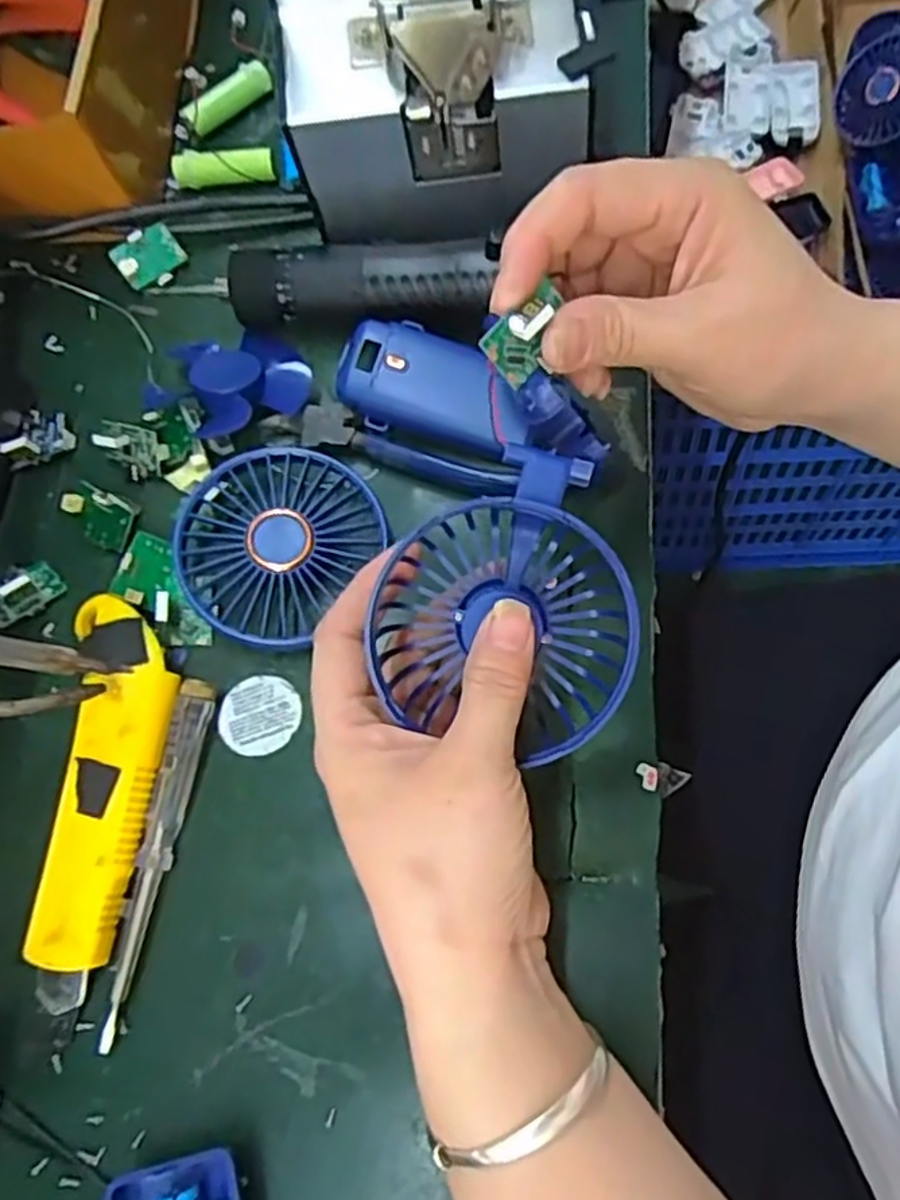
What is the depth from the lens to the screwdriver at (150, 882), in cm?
32.0
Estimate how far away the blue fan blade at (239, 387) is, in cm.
37.5
